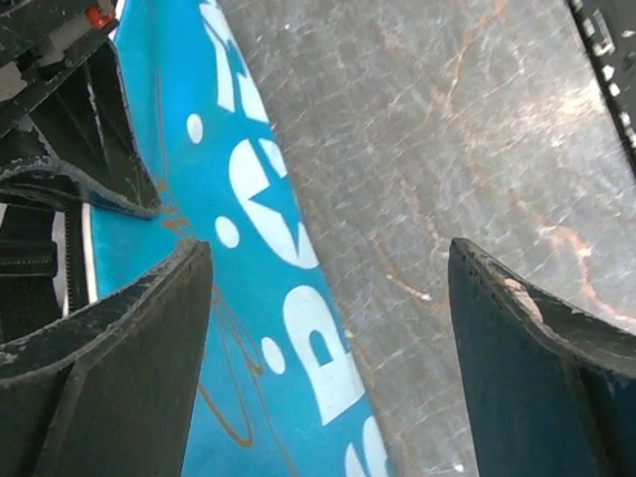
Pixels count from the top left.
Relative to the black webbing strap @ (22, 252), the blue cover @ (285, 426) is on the right in the image.
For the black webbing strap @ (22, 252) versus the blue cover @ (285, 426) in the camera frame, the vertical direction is up.
